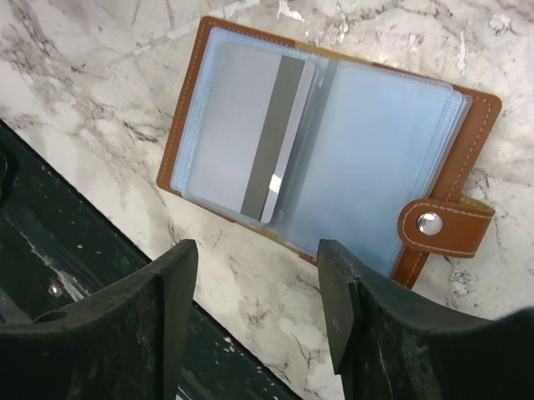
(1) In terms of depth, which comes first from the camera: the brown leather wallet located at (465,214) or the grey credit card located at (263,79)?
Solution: brown leather wallet
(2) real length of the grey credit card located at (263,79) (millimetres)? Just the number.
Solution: 85
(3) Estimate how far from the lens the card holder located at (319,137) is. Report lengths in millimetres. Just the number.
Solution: 178
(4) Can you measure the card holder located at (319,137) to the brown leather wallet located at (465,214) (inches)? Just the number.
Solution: 2.9
